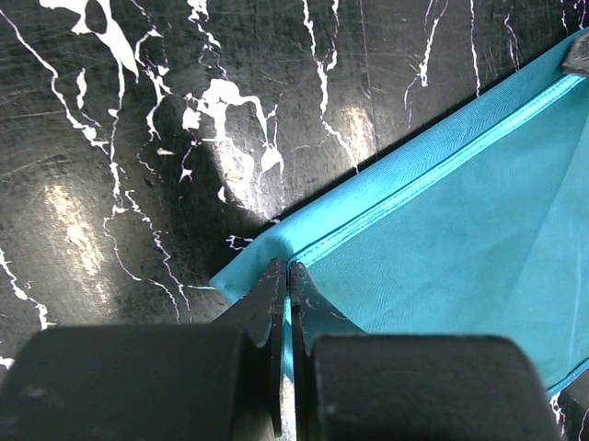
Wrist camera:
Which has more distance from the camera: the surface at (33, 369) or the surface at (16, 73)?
surface at (16, 73)

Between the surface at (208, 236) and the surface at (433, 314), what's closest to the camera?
surface at (208, 236)

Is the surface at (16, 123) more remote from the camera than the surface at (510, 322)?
no

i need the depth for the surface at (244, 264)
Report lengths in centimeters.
15.0

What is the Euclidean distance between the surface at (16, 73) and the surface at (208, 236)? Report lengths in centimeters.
8.1

